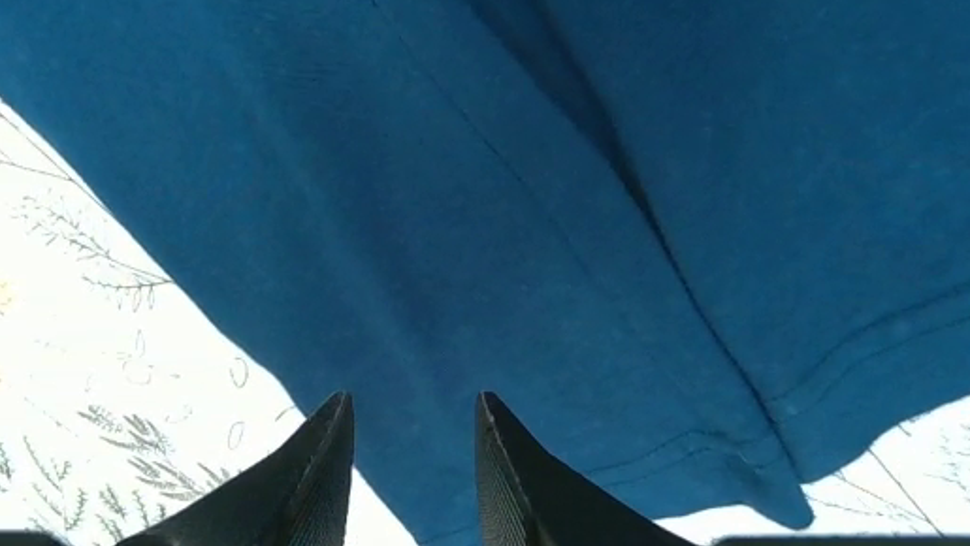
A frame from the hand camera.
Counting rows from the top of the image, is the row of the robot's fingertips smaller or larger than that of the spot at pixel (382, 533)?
smaller

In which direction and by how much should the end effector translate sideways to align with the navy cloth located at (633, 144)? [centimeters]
right 4.6 centimeters

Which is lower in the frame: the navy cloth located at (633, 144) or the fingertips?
the fingertips

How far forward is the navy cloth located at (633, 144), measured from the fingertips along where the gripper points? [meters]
0.046 meters

